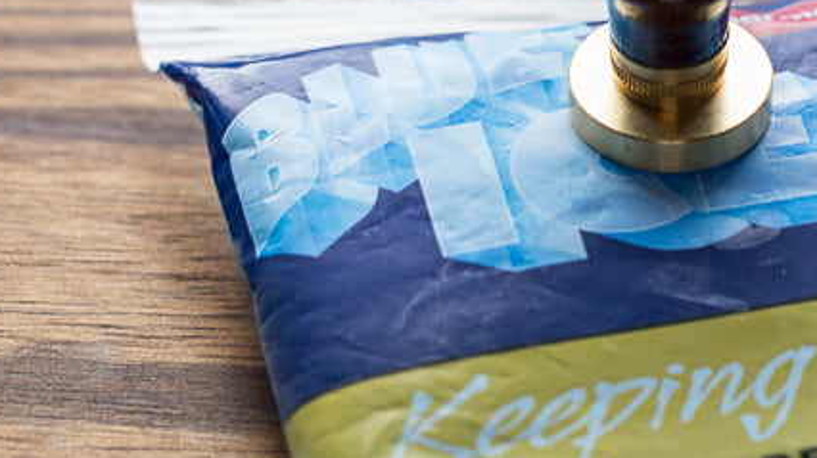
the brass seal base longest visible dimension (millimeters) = 25
